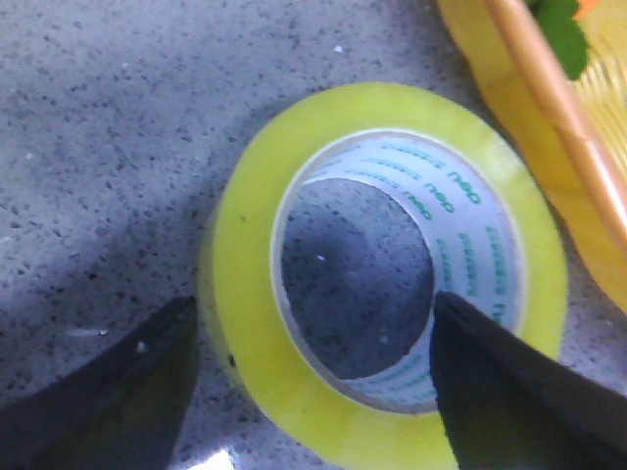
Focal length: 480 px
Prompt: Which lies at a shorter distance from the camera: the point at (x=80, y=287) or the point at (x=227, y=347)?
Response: The point at (x=227, y=347).

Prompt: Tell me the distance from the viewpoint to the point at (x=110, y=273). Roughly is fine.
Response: About 16 cm.

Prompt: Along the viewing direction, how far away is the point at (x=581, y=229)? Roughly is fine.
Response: About 18 cm.

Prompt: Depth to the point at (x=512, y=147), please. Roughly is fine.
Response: About 21 cm.

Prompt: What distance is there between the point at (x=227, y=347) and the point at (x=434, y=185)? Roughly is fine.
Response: About 9 cm.

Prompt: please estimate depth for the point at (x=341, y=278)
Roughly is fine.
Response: About 18 cm.

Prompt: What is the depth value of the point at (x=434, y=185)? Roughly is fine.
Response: About 17 cm.

